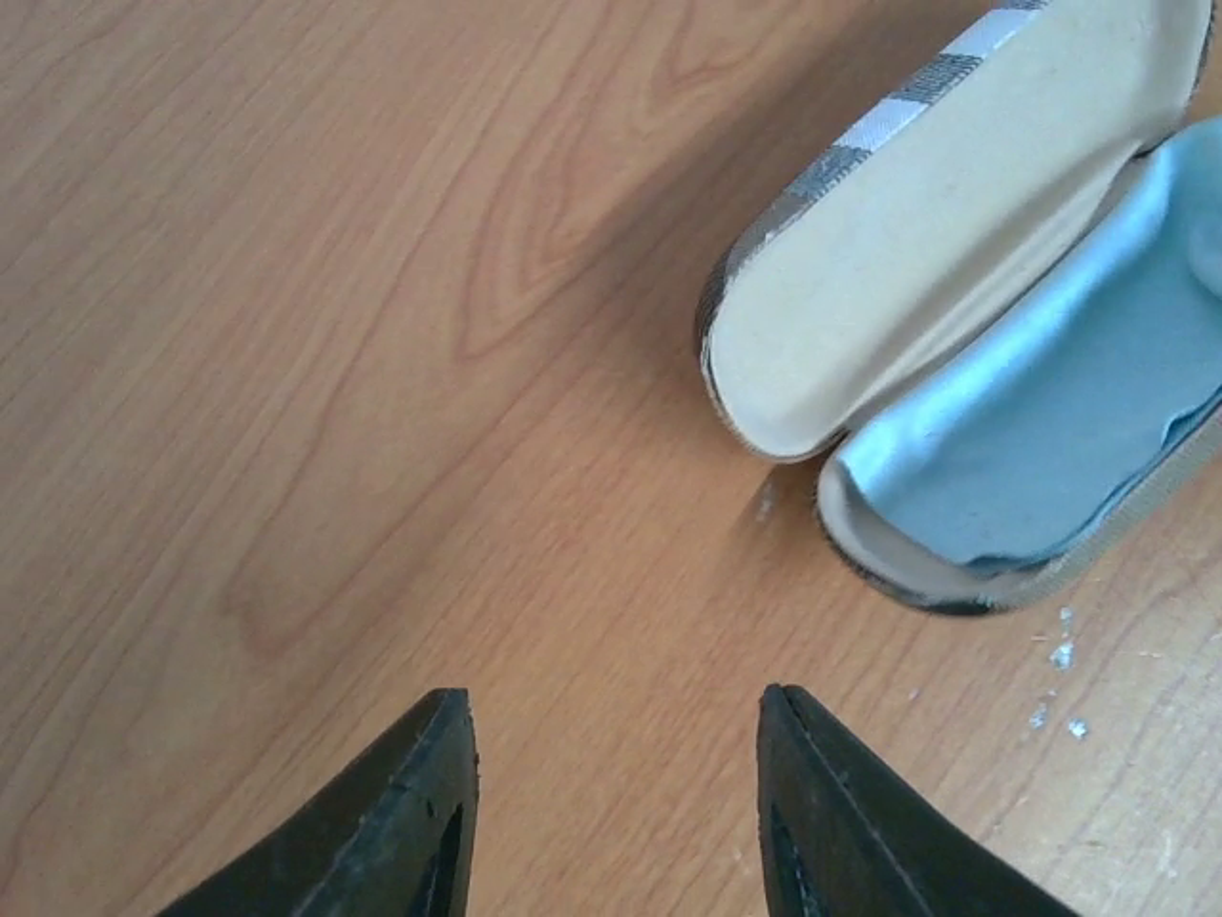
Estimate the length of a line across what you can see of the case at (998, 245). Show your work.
Physical size ≈ 9.6 cm
Edge pixels: (876, 108), (1197, 469)
Apparent size = √((1197 - 876)² + (469 - 108)²) = 483 px
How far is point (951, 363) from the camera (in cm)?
17.8
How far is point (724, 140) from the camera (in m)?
0.210
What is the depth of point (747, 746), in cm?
17.9
